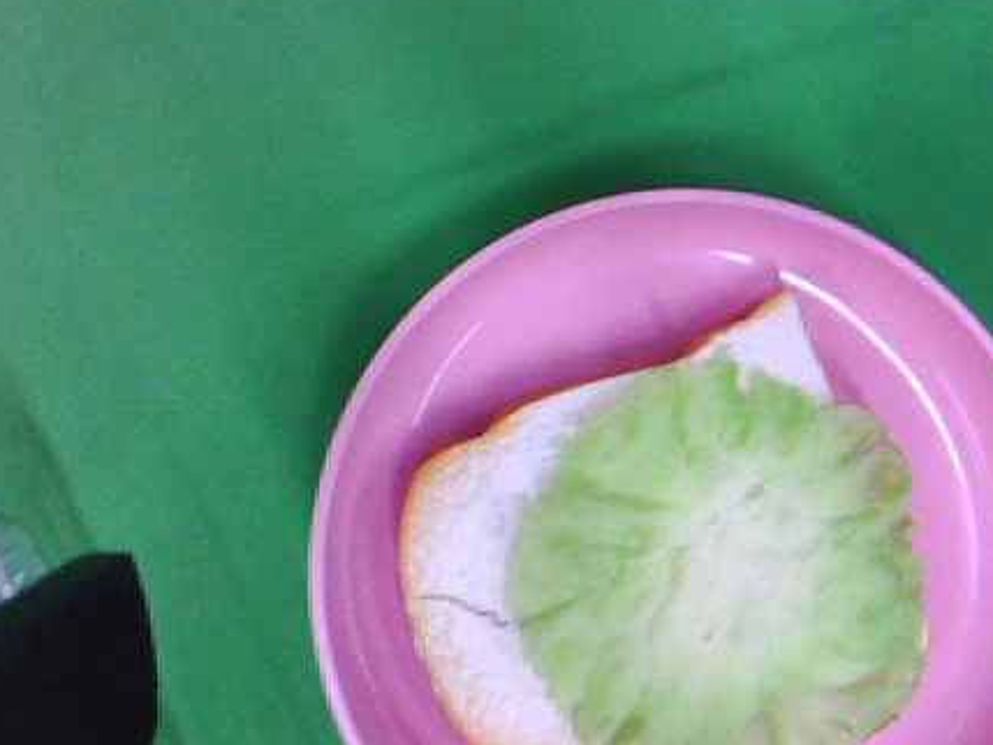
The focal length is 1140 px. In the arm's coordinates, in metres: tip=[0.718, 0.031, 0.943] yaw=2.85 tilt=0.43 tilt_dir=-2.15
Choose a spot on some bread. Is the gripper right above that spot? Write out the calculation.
Bread: at (468, 493)
Where the gripper would land: (504, 479)
Gap right in the image ≈ -0.009 m
Gap up in the image ≈ -0.005 m
Image right, in the arm's axes = (cos(yaw), sin(yaw)) = (cos(2.85), sin(2.85)) = (-0.958, 0.287)
Image up, in the arm's axes = (-sin(yaw), cos(yaw)) = (-0.287, -0.958)
Move = gap right × image right + gap up × image up = -0.009 × (-0.958, 0.287) + (-0.005) × (-0.287, -0.958) = (0.010, 0.002) m
Target = tip + move = (0.718, 0.031) + (0.010, 0.002) = (0.728, 0.033) m
Length of the move = √(0.010² + 0.002²) = 0.010 m
Lined up (within 0.02 m)? 0.010 < 0.02, so yes
